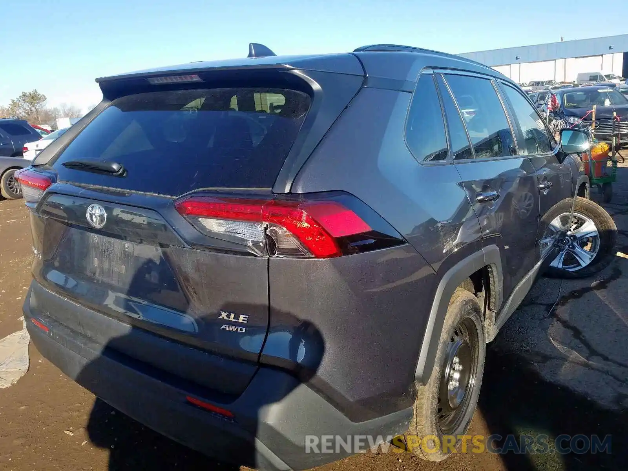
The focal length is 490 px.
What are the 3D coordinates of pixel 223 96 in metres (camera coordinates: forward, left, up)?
(2.02, 0.37, 0.57)

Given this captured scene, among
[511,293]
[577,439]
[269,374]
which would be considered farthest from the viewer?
[511,293]

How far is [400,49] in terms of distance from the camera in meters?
2.56

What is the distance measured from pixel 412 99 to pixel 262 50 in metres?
0.90

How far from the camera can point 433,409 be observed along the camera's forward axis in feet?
7.04

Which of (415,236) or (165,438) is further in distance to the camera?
(165,438)

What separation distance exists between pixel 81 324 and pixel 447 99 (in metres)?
2.08

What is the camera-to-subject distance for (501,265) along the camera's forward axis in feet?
9.00

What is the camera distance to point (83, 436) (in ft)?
8.84

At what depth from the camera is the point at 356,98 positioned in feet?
6.21

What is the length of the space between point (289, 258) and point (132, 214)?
65cm

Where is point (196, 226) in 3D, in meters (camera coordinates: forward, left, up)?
(1.67, 0.40, 0.03)

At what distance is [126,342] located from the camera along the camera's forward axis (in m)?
1.94

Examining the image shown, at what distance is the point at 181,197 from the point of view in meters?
1.72

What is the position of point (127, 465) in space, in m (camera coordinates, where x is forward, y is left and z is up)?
(2.46, 0.94, -1.16)

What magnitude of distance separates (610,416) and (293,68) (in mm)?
2509

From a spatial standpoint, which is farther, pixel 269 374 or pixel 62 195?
pixel 62 195

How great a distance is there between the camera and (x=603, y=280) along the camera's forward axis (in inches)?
181

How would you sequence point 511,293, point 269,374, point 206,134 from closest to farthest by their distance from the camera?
point 269,374 < point 206,134 < point 511,293

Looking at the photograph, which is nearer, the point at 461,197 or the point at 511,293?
the point at 461,197

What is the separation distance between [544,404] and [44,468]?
2.72 meters

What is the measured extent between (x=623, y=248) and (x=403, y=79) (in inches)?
177

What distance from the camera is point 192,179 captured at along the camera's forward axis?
1.77 meters
